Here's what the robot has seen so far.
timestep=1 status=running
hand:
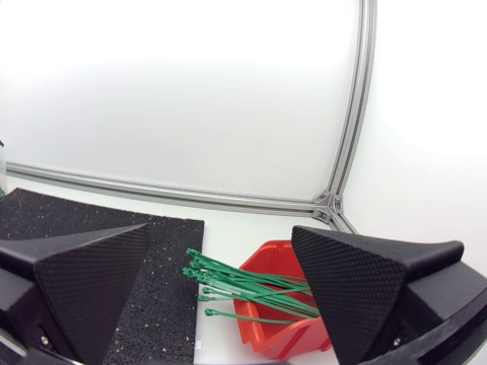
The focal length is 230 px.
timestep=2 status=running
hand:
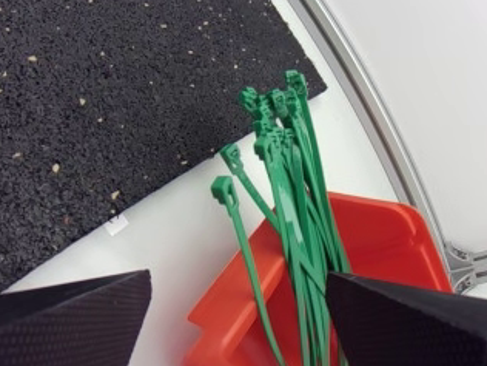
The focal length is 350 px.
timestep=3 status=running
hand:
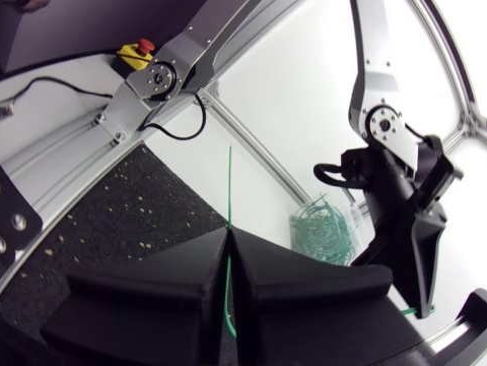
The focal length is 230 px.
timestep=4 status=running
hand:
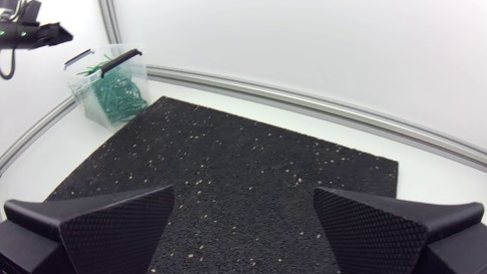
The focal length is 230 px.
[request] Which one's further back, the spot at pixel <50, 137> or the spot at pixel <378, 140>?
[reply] spot at pixel <50, 137>
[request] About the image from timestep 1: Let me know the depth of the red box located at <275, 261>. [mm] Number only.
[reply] 336
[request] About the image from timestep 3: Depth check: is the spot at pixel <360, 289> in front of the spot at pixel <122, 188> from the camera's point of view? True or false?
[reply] true
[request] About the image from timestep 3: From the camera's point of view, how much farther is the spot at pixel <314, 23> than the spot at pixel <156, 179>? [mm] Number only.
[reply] 199
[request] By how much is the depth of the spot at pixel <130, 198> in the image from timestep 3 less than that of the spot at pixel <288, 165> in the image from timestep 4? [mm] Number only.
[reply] 122
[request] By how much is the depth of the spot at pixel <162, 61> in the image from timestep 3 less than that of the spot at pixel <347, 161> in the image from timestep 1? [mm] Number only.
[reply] 380
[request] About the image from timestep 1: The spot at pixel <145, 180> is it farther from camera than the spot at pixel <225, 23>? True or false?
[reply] true
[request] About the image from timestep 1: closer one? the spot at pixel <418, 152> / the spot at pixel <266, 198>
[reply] spot at pixel <418, 152>
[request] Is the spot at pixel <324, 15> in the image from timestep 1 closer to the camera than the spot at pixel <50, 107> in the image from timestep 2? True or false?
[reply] false
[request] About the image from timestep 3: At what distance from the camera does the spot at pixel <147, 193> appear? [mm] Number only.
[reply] 298
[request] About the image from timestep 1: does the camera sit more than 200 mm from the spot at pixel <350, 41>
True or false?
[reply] true
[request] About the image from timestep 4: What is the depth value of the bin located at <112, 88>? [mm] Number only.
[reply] 465
